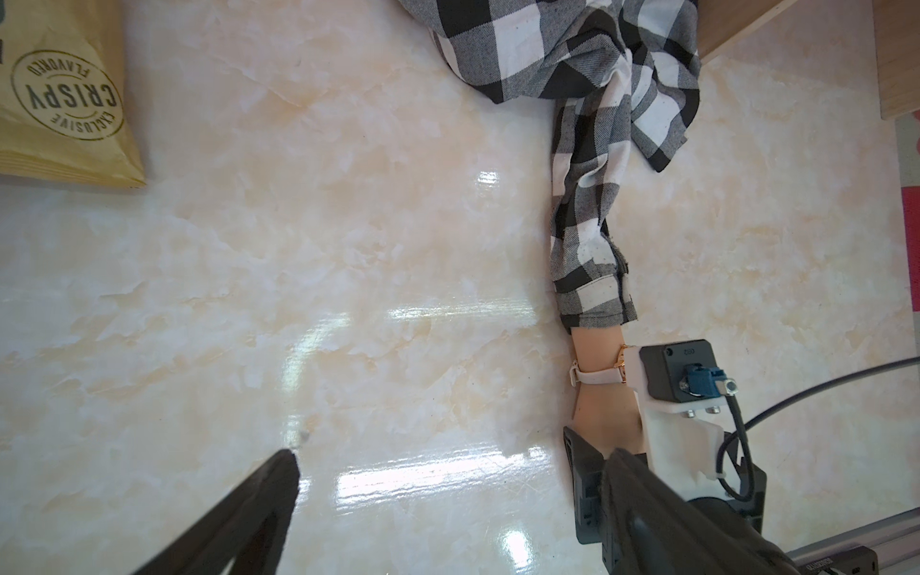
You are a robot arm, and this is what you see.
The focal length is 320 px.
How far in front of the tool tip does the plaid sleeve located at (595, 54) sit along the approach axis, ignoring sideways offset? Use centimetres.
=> 25.6 cm
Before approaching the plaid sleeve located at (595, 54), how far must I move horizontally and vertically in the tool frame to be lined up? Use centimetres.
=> Right: 11.6 cm / up: 12.6 cm
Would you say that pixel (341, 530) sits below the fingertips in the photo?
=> Yes
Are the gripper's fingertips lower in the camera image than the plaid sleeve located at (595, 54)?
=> Yes
